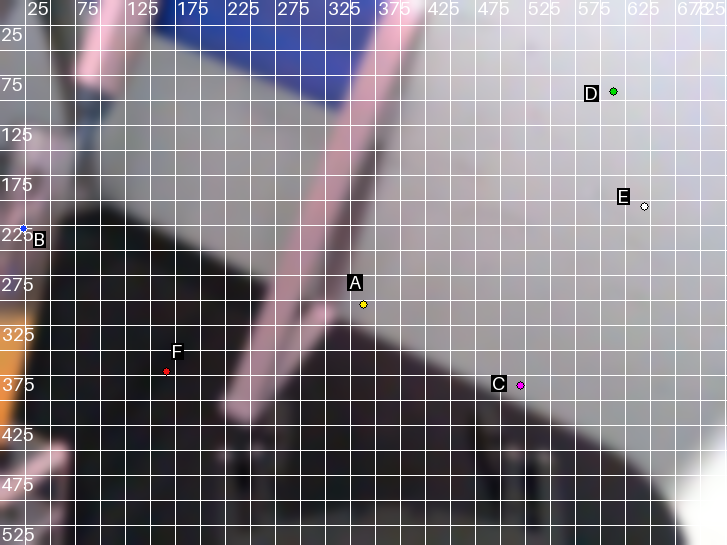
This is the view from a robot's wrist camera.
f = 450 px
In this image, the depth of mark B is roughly 13.6 centimetres.
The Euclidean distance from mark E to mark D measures 9.1 centimetres.
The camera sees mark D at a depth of 32.8 centimetres.
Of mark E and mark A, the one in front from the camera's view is mark E.
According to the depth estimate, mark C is 42.5 centimetres from the camera.
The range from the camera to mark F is 31.4 centimetres.
